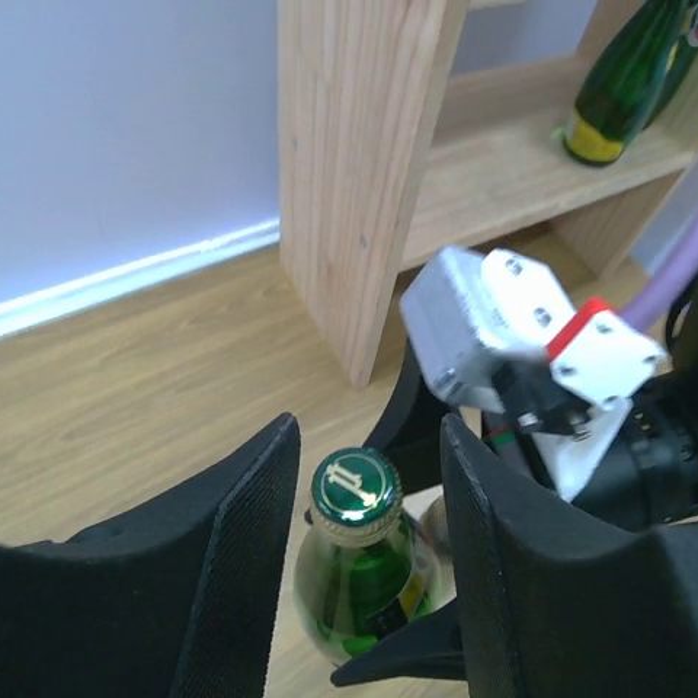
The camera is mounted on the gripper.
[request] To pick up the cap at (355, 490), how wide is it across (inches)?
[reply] 1.1 inches
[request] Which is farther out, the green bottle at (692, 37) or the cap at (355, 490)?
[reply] The green bottle
